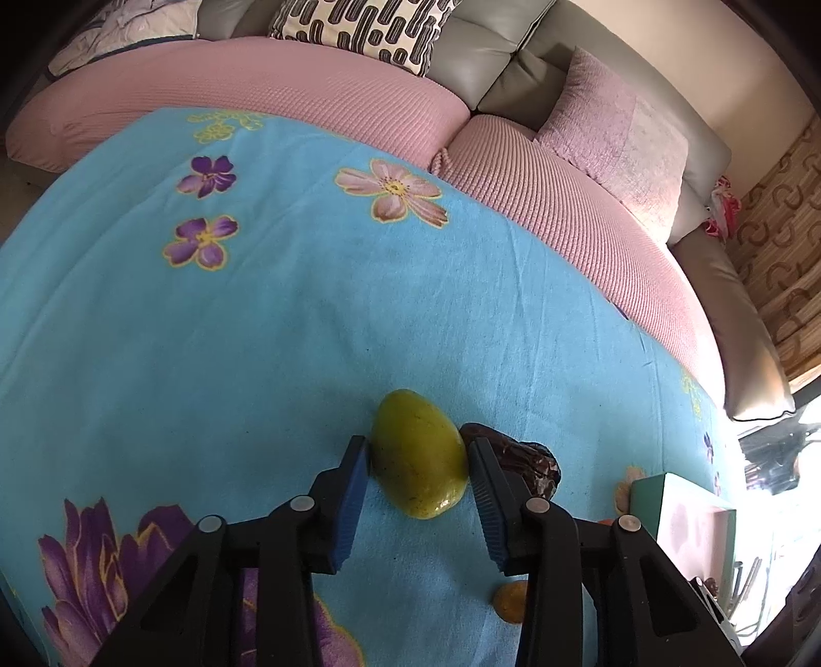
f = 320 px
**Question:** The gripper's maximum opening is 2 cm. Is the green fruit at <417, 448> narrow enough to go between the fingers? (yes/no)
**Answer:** no

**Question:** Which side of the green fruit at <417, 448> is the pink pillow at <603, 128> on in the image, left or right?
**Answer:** right

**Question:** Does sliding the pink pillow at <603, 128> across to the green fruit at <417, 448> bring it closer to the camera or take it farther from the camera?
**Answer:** closer

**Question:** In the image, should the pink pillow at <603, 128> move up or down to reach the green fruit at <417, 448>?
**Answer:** down

